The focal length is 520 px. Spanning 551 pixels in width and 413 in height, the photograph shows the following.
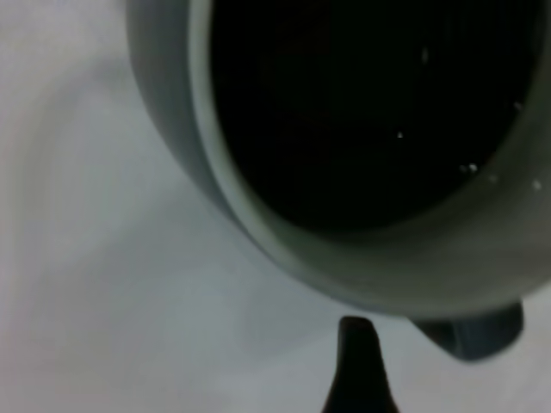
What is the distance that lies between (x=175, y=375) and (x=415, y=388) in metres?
0.104

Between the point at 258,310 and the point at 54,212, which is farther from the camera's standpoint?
the point at 258,310

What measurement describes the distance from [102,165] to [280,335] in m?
0.090

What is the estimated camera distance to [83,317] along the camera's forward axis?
0.174 metres

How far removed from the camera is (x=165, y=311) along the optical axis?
181 mm

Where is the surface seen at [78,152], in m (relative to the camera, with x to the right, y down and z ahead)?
(-0.057, -0.017, 0.155)

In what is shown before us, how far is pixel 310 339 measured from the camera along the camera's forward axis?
202 millimetres

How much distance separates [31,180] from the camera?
155 millimetres

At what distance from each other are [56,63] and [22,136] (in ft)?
0.075

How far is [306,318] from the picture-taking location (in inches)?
7.79

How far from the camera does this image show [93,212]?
16.3 cm

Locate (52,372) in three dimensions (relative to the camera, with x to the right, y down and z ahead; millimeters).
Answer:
(-74, 54, 178)

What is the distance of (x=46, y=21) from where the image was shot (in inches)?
5.58

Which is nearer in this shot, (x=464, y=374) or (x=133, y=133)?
(x=133, y=133)

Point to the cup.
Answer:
(258, 215)

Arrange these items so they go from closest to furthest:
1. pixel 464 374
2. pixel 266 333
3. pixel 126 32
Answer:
pixel 126 32 < pixel 266 333 < pixel 464 374

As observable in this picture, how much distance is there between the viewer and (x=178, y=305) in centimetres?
18.2

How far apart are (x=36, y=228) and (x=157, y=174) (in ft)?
0.129
